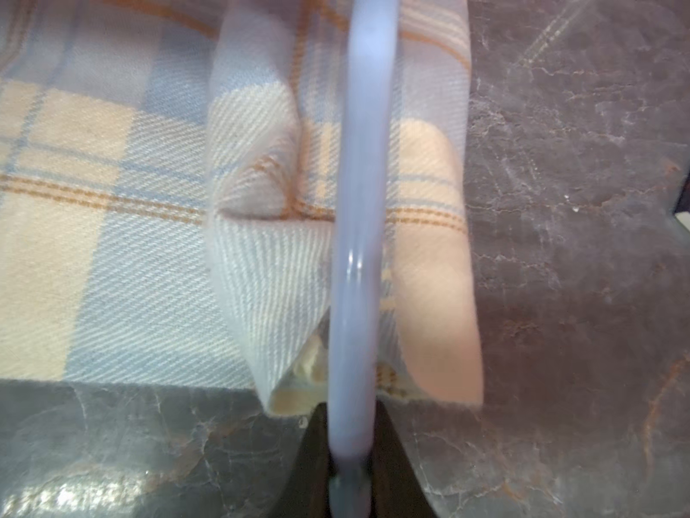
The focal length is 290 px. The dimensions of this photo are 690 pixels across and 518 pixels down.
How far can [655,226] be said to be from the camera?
0.755 feet

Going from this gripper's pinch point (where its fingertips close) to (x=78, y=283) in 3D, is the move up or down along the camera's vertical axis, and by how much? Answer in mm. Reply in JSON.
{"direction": "up", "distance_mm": 40}

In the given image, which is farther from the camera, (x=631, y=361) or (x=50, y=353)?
(x=631, y=361)

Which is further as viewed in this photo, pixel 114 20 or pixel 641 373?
pixel 641 373

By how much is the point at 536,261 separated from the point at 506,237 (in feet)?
0.083

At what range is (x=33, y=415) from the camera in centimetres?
11.8

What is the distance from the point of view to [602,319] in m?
0.197

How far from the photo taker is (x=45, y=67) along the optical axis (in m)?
0.128

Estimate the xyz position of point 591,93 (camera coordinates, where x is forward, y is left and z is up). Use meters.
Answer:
(0.250, -0.215, 0.135)

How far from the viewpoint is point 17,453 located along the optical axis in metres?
0.115

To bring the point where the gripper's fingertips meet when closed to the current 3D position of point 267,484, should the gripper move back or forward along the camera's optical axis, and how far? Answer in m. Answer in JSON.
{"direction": "forward", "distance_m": 0.036}

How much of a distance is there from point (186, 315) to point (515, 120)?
0.252 meters

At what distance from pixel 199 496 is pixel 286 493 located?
0.307 feet

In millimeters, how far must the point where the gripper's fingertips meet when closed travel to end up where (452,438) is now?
91

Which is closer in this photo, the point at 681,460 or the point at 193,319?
the point at 193,319

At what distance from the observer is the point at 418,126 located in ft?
0.468

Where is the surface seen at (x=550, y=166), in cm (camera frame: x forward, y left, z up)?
(21.8, -15.6, 6.5)

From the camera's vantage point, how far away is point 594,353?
0.621 feet

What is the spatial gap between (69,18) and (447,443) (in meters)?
0.269

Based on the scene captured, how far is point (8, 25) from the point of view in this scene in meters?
0.128

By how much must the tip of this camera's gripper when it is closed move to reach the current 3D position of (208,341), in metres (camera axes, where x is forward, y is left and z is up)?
(0.033, 0.061, 0.015)

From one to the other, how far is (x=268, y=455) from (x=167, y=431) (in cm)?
4.5

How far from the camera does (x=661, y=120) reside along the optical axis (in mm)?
265

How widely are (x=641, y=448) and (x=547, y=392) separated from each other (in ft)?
0.239

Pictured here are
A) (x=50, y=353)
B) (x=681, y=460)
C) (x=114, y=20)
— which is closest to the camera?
(x=50, y=353)

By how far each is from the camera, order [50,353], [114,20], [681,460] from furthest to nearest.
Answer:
[681,460], [114,20], [50,353]

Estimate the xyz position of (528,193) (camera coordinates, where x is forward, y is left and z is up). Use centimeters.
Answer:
(20.7, -13.1, 4.4)
